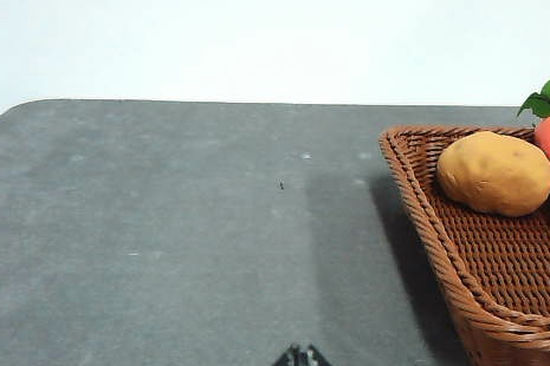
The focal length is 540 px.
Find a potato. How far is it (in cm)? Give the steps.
Location: (495, 172)
Edges: (486, 212), (504, 136)
Apparent size = sqrt((504 - 486)^2 + (212 - 136)^2) = 78 px
Actual size ≈ 6.1 cm
Depth = focal length * actual size / apparent size = 540 * 6.1 / 78 = 42.2 cm
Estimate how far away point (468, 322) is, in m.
0.265
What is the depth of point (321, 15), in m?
0.680
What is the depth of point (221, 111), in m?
0.694
